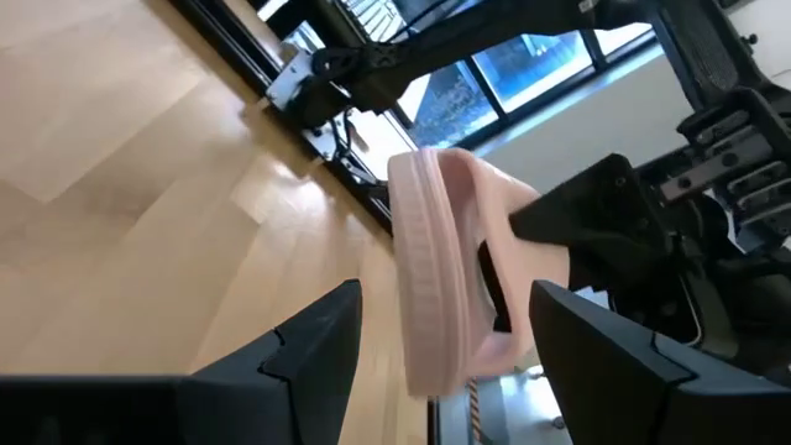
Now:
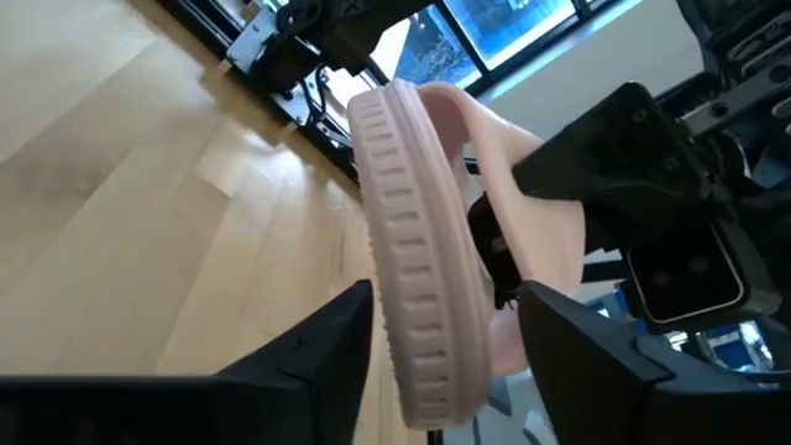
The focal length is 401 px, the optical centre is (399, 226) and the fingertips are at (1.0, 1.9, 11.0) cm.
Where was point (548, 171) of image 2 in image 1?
[539, 220]
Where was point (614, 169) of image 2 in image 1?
[597, 223]
